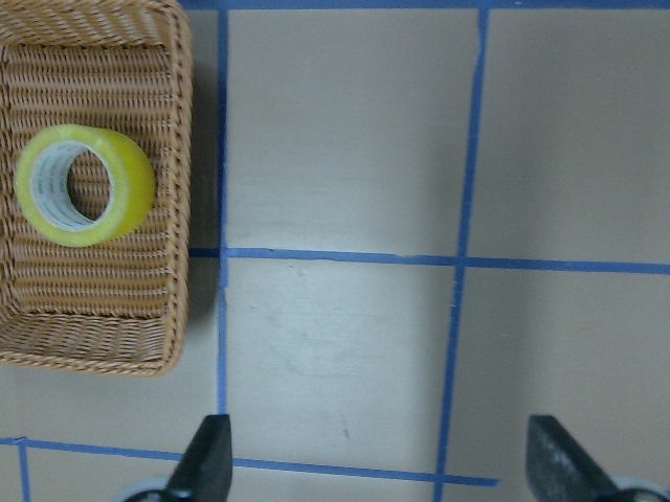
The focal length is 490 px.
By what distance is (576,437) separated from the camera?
0.497 metres

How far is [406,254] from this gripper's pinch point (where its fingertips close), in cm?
32.8

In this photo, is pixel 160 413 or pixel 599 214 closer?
pixel 599 214

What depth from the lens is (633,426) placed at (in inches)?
19.27

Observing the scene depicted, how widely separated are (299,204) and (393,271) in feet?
0.374

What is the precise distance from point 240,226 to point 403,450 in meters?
0.292

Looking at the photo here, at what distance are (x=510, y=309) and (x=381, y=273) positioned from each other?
0.431 feet

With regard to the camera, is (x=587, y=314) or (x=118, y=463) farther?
(x=118, y=463)

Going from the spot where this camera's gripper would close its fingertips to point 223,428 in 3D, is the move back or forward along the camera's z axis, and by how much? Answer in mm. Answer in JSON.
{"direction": "back", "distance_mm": 24}

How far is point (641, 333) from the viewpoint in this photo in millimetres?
472

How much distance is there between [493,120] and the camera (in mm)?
449

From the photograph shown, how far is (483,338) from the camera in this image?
48.7 centimetres

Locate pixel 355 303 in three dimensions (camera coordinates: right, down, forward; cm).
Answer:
(1.8, 5.2, 49.3)

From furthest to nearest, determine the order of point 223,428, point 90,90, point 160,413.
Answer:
point 160,413
point 90,90
point 223,428

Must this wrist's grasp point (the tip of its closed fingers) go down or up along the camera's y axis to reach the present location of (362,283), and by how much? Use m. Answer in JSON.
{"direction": "up", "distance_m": 0.026}

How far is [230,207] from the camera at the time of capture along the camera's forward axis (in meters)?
0.488

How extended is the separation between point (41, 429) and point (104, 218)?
0.949 ft

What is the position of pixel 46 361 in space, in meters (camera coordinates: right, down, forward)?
(-0.278, 0.104, 0.463)

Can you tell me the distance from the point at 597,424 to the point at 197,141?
0.493m

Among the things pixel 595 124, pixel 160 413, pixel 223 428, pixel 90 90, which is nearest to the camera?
pixel 223 428

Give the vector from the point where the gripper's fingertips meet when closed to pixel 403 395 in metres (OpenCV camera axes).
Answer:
(0.056, 0.092, 0.346)

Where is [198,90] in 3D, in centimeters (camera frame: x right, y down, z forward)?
(-13.5, -15.8, 47.0)

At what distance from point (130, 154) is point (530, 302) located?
1.333ft

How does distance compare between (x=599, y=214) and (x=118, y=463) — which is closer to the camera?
(x=599, y=214)

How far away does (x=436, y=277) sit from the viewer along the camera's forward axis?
481 millimetres

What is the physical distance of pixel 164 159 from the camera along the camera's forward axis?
1.570ft

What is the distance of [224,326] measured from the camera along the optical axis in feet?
1.676
